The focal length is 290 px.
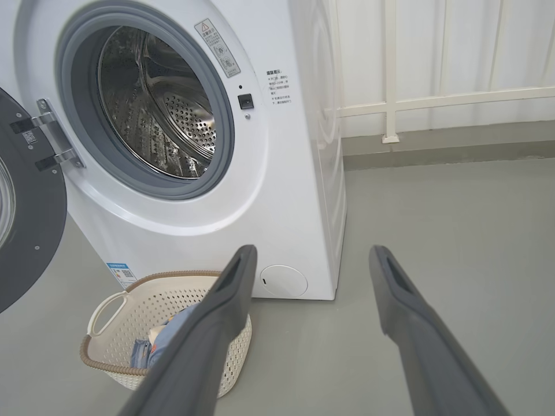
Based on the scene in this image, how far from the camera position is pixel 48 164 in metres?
0.542

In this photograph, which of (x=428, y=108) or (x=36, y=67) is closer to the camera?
(x=36, y=67)

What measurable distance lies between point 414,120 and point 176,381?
4.603 ft

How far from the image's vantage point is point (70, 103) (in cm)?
52.1

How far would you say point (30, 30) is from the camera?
461mm

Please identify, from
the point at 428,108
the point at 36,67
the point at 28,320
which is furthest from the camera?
the point at 428,108

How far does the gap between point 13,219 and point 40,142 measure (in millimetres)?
141

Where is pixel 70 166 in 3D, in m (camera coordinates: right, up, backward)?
(-0.410, 0.083, -0.593)

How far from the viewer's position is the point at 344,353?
0.521 metres

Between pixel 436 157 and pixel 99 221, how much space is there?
1.149 m

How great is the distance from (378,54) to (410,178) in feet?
1.649

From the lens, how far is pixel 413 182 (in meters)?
1.014

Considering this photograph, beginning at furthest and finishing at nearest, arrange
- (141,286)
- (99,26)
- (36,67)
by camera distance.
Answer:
(141,286), (36,67), (99,26)

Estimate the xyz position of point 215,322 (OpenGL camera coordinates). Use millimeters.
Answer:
(-15, -28, -70)

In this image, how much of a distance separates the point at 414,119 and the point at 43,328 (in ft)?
4.906

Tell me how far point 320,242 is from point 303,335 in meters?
0.203

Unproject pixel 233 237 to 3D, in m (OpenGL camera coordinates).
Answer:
(-0.087, -0.060, -0.579)

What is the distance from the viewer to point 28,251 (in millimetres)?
528

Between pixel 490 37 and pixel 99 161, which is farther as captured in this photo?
pixel 490 37

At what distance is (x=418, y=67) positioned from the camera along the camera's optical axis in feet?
3.512

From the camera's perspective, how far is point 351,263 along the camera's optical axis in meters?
0.723

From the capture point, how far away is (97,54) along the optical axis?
1.666 feet
